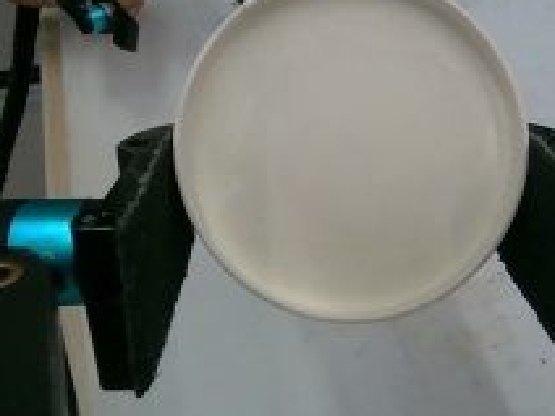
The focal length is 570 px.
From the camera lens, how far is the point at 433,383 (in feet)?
0.818

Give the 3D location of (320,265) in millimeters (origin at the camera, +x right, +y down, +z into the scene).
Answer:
(7, 10, 96)

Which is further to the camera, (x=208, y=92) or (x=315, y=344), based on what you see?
(x=315, y=344)

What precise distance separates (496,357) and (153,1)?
1.297 ft

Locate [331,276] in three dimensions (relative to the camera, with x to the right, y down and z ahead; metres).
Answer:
(0.009, 0.011, 0.096)

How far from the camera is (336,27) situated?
9.8cm

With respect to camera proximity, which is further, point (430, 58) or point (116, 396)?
point (116, 396)

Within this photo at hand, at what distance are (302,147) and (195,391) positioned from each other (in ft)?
0.606

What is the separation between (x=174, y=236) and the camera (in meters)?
0.098

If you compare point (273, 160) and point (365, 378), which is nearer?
point (273, 160)

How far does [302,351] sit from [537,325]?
0.112 metres

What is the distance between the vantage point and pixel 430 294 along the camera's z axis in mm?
94

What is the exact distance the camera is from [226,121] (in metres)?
0.099

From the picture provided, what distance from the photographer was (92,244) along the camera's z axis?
0.249ft

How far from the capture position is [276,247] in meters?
0.097

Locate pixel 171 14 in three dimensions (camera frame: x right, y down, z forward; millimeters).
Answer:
(-88, -161, 473)

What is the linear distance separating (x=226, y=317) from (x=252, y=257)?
0.187 m

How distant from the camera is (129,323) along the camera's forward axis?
0.263ft

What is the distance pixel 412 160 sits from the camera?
0.096 m

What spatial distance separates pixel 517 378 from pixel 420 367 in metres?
0.042
